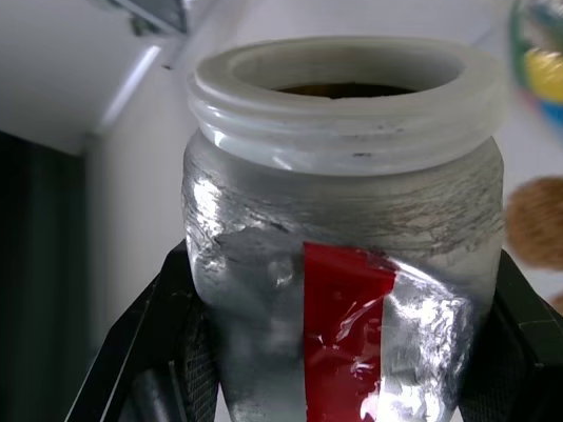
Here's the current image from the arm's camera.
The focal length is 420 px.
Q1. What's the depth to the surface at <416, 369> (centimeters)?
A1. 6.2 centimeters.

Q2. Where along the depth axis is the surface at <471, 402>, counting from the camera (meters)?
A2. I'd say 0.070 meters.

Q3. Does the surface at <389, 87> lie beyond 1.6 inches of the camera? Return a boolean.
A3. True

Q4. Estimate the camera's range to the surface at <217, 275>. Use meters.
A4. Approximately 0.061 meters.

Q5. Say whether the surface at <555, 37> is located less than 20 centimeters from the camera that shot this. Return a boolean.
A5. False

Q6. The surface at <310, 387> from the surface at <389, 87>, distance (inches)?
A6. ~2.0 inches

